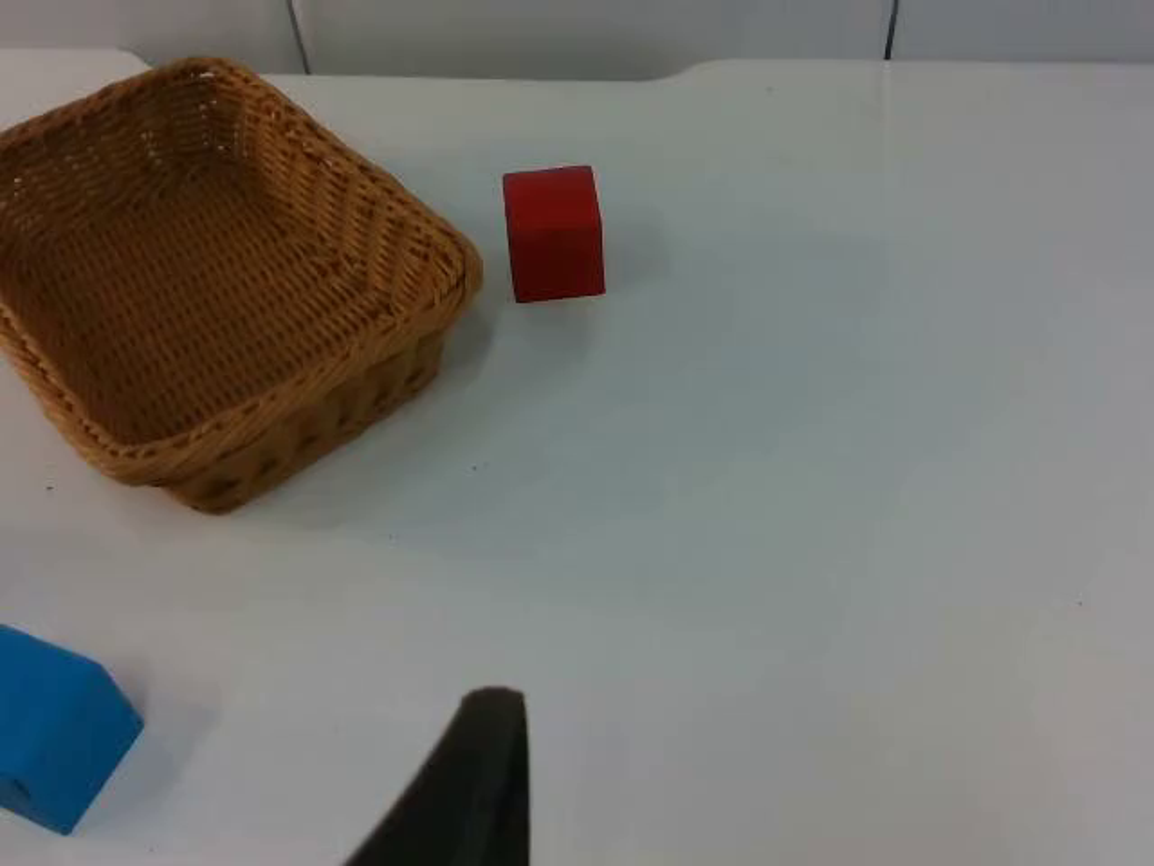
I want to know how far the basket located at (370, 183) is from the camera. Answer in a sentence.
Relative to the camera, the basket located at (370, 183) sits at a depth of 55.2 cm.
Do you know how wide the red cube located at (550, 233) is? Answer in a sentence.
The real-world width of the red cube located at (550, 233) is close to 4.9 cm.
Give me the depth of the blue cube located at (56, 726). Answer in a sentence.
The blue cube located at (56, 726) lies at roughly 38.7 cm from the camera.
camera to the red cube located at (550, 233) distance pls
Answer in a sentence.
The distance between the lens and the red cube located at (550, 233) is 55.0 cm.
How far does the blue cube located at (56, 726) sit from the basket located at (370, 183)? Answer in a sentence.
Measured in 3D, the distance from the basket located at (370, 183) to the blue cube located at (56, 726) is 29.5 cm.
